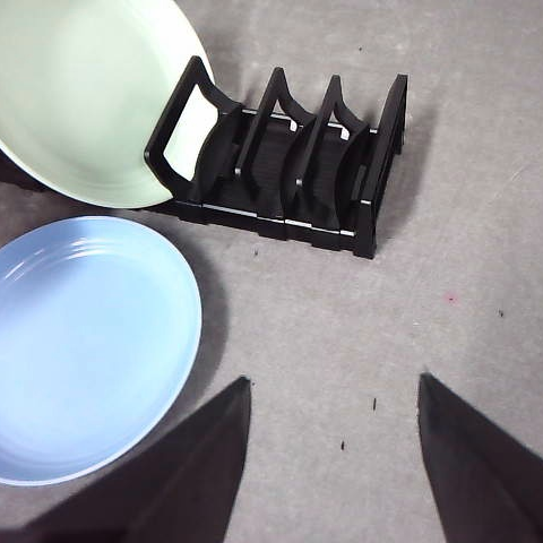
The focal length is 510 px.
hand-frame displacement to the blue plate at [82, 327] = Left by 19.0 cm; down by 11.0 cm; forward by 24.4 cm
